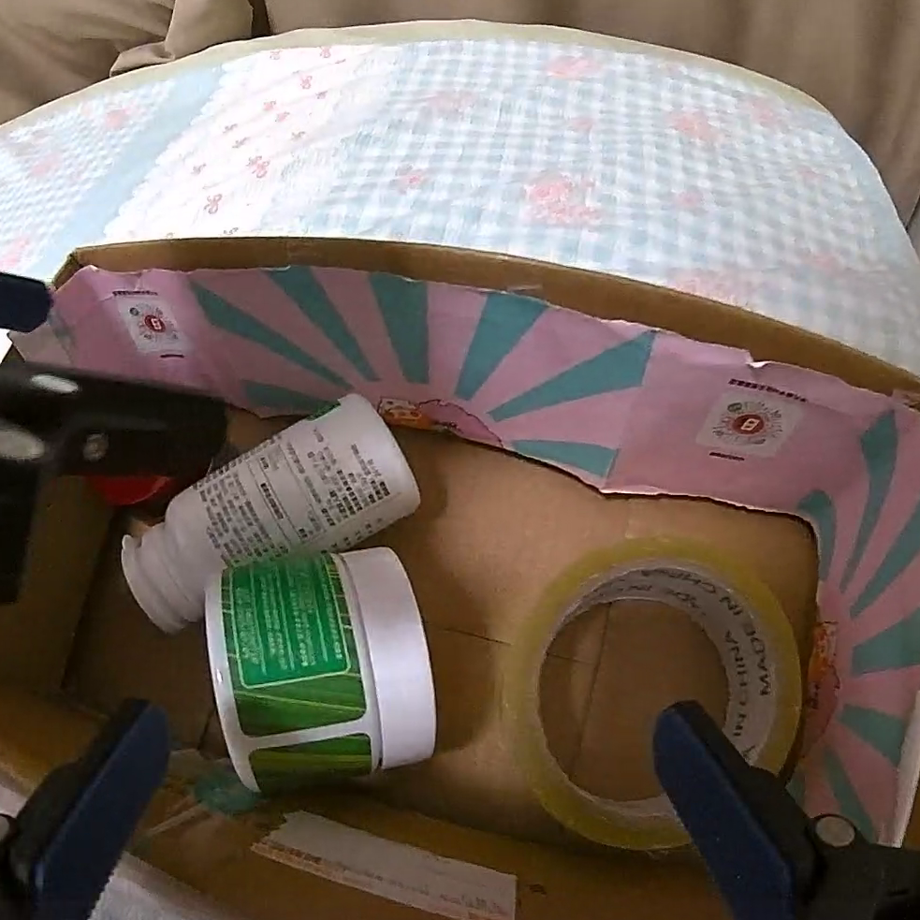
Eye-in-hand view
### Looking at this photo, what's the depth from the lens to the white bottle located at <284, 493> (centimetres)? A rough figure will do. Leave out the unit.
18

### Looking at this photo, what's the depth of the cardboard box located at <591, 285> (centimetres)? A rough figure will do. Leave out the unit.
13

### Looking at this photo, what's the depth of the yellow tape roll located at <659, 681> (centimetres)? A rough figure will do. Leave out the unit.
18

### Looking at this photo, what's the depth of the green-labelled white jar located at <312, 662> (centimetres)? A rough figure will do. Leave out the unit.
13

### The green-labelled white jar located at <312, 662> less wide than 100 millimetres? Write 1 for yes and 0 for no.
1

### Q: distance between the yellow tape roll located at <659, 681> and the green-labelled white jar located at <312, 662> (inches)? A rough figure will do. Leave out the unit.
5

